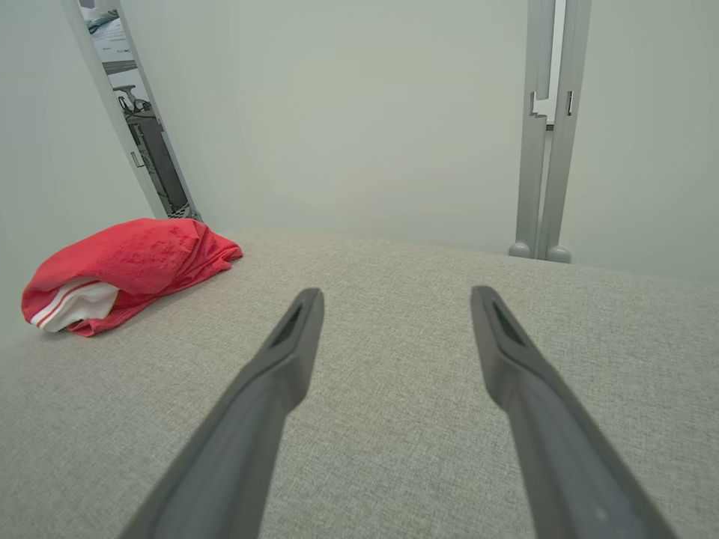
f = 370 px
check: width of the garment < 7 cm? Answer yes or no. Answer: No.
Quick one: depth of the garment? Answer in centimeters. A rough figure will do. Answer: Roughly 36 cm.
